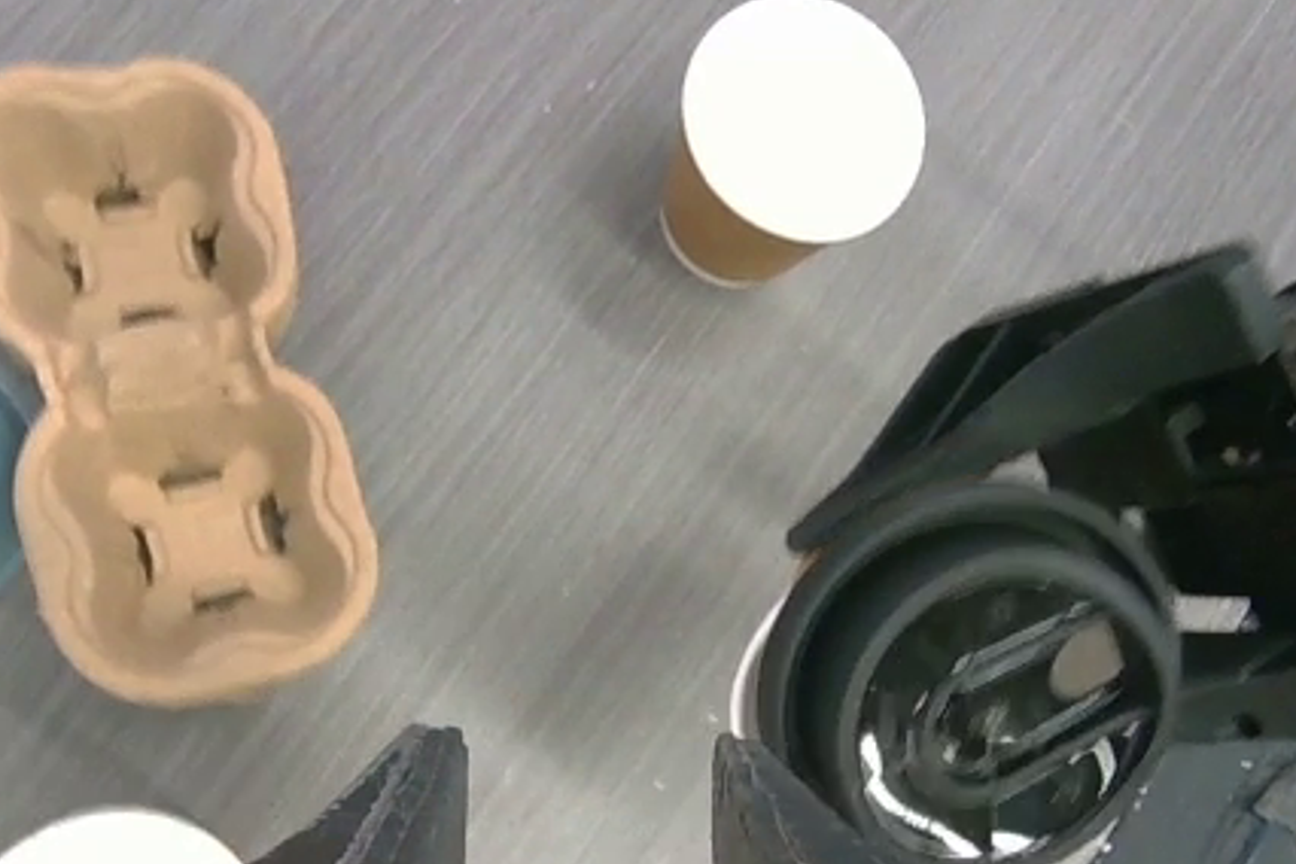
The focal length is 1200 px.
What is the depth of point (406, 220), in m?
0.477
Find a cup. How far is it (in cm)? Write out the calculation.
Position in the image: (801, 147)
Endpoints: (682, 126), (915, 167)
Size in the image = √((915 - 682)² + (167 - 126)²) = 237 px
Real size ≈ 8.5 cm
Depth = focal length × real size / size in the image = 1200 × 8.5 / 237 = 43.0 cm
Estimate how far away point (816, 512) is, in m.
0.305
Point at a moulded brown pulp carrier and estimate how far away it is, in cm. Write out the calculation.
Position in the image: (199, 543)
Endpoints: (84, 69), (237, 695)
Size in the image = √((237 - 84)² + (695 - 69)²) = 644 px
Real size ≈ 21.4 cm
Depth = focal length × real size / size in the image = 1200 × 21.4 / 644 = 39.9 cm
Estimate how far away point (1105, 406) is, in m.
0.260
